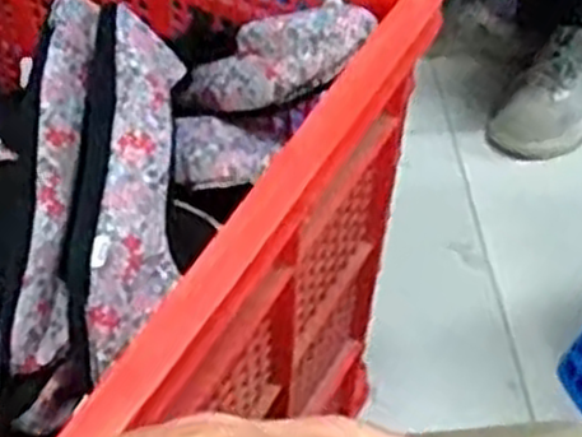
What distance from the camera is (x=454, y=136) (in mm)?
1389

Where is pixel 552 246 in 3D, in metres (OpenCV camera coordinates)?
(0.354, 0.038, 1.367)

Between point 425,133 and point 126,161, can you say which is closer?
point 126,161

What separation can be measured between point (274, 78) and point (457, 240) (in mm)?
623

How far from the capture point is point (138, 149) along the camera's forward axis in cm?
63.9

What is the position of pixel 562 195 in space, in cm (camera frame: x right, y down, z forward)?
(36.6, -3.1, 136.5)

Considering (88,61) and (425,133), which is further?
(425,133)

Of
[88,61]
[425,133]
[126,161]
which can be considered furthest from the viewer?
[425,133]

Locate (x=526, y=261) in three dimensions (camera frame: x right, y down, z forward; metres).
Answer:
(0.321, 0.059, 1.371)

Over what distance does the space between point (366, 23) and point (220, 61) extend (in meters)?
0.112

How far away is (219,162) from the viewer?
26.16 inches

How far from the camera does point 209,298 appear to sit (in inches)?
19.56

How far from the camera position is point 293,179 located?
548mm

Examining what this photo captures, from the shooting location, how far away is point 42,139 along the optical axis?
0.668 metres

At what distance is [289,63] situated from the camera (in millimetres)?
655

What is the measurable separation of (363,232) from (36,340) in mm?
275

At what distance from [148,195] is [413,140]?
2.543 ft

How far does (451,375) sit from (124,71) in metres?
0.702

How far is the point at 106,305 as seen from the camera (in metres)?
0.597

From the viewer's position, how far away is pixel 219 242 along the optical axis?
20.25 inches

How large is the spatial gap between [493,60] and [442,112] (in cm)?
9.8

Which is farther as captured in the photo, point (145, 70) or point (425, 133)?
point (425, 133)

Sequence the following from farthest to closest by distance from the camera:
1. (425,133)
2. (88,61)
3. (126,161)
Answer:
(425,133) → (88,61) → (126,161)
